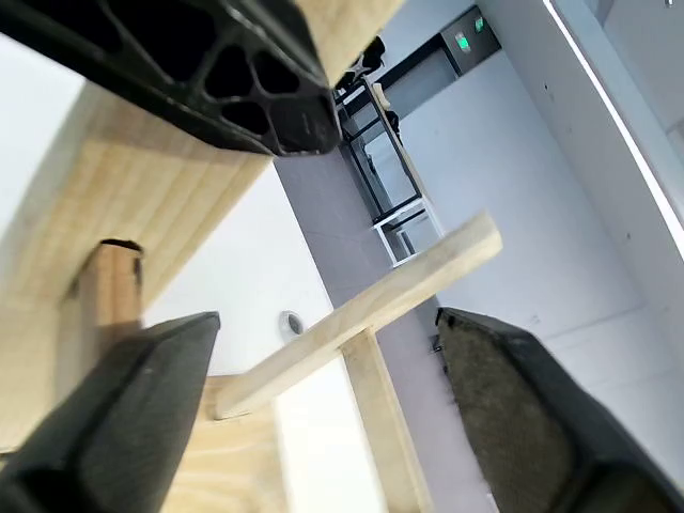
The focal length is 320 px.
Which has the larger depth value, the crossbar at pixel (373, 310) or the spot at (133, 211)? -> crossbar at pixel (373, 310)
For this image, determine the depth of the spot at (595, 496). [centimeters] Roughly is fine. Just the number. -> 5
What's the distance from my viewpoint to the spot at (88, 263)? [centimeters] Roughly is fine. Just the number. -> 9
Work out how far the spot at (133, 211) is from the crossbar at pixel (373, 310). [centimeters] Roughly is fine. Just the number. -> 10
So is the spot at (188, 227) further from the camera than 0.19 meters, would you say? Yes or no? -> no
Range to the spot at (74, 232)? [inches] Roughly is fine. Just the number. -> 3
